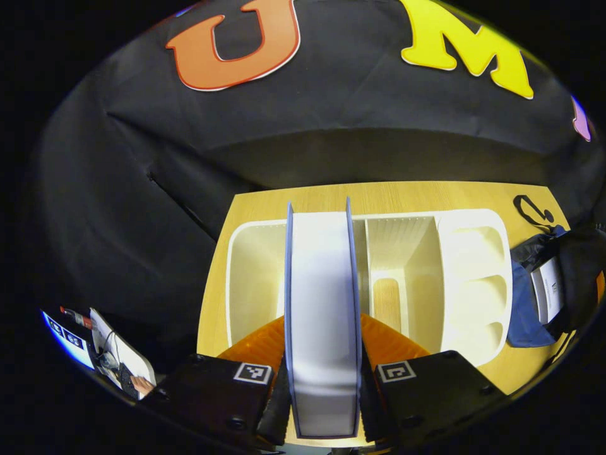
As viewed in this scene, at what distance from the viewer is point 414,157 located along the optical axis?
380mm

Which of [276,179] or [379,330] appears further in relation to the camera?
[276,179]

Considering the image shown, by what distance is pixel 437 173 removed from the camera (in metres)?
0.404

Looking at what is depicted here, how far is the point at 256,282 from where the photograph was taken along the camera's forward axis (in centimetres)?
28.8

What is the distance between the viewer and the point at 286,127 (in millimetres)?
371

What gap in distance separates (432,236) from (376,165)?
28.6cm

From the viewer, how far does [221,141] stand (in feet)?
1.350

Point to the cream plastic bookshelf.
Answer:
[473,278]

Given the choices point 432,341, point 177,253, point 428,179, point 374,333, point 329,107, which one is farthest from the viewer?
point 177,253

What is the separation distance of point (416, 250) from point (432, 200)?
9.37 inches

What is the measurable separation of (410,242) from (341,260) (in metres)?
0.169

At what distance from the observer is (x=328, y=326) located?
10.4 cm

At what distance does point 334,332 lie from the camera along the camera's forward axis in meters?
0.100

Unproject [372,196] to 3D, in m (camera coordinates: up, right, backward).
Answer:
(0.086, 0.165, -0.451)

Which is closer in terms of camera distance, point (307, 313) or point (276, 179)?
point (307, 313)

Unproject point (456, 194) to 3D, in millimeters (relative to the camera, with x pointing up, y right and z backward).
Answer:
(99, 391, -398)

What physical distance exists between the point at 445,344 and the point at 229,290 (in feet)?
0.850

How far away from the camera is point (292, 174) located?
1.596ft
